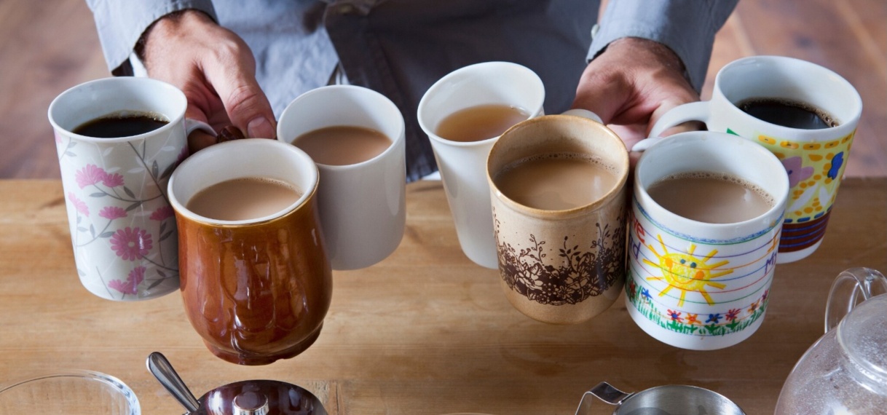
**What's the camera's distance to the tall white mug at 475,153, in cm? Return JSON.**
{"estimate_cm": 66.6}

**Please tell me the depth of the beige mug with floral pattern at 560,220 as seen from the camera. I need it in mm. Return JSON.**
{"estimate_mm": 617}

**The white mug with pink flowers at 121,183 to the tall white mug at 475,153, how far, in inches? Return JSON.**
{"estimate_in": 7.5}

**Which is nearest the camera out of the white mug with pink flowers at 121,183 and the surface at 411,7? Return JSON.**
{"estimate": "white mug with pink flowers at 121,183"}

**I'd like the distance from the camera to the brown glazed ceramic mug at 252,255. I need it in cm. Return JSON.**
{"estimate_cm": 62.7}

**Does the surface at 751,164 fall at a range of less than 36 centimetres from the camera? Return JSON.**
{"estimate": false}

